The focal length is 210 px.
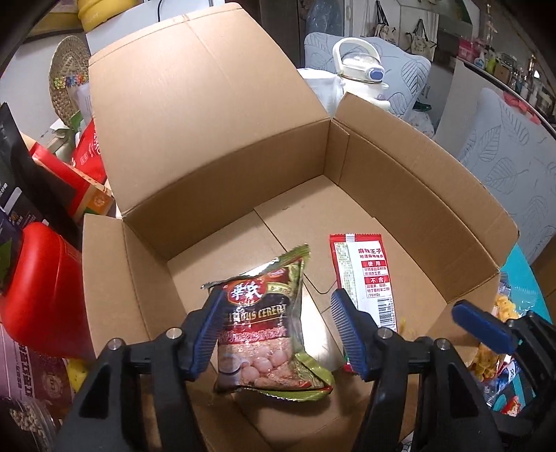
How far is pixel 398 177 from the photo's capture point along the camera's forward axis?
0.173 meters

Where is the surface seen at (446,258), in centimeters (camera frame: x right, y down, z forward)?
(16.4, 2.3, 15.8)

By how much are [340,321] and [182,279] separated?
171 millimetres

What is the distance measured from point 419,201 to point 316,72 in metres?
0.253

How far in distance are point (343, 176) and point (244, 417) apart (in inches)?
10.86

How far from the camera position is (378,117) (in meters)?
0.162

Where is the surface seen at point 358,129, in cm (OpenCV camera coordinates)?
(8.3, -10.7, 18.6)

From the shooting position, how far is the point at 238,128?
175 mm

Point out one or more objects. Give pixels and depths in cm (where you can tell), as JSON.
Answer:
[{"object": "red canister", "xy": [38, 296]}, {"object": "open cardboard box", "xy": [400, 195], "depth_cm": 18.2}, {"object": "cereal bag", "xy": [261, 334], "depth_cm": 10.8}]

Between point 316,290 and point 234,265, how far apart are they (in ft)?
0.280

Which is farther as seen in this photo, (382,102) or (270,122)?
(382,102)

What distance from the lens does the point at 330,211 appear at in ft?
0.795

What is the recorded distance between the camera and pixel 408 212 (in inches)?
7.16

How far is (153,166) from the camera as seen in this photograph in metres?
0.154

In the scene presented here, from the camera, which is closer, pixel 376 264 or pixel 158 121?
pixel 158 121

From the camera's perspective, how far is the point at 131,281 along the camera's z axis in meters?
0.116

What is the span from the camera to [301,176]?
254 mm

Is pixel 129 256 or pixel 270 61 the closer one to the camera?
pixel 129 256
